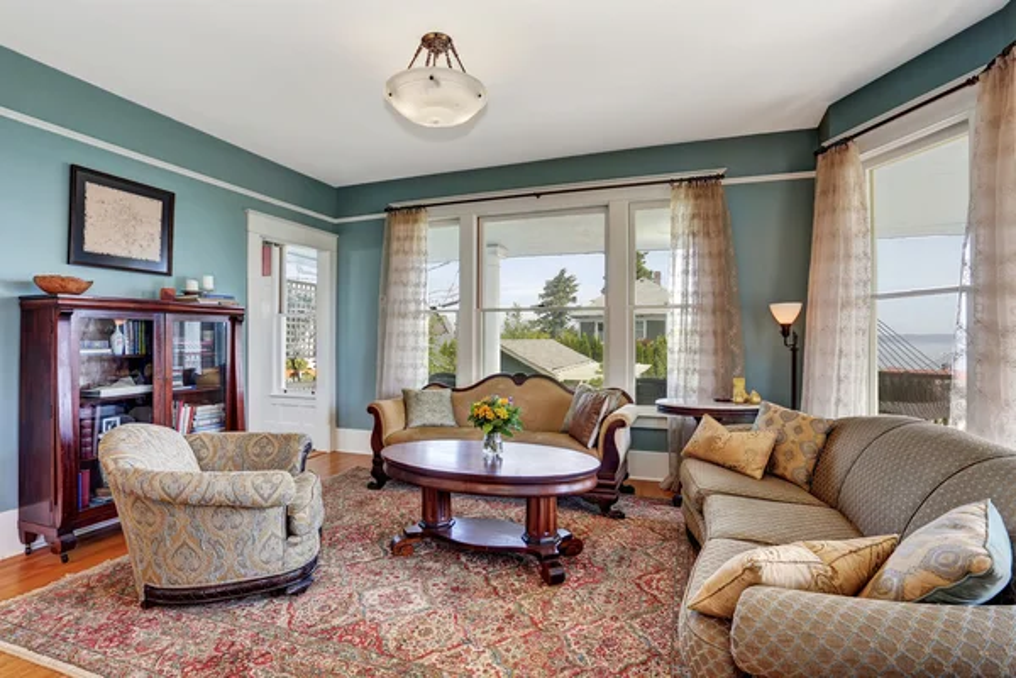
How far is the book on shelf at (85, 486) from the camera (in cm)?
296.1
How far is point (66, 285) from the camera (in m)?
2.855
